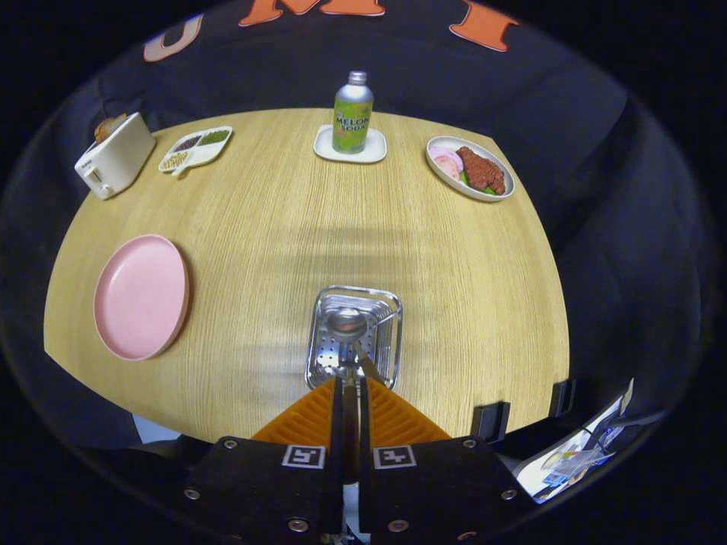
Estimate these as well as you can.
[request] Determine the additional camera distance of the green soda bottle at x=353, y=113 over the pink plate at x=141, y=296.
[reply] The green soda bottle at x=353, y=113 is 55 mm farther back.
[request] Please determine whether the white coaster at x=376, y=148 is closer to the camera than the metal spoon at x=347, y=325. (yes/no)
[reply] no
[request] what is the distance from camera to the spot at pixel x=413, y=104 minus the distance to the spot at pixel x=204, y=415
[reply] by 297 mm
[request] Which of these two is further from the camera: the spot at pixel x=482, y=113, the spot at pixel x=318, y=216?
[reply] The spot at pixel x=482, y=113, by depth.
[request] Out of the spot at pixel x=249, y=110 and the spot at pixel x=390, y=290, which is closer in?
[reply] The nearer one is the spot at pixel x=390, y=290.
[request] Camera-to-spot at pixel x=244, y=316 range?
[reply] About 289 mm from the camera.
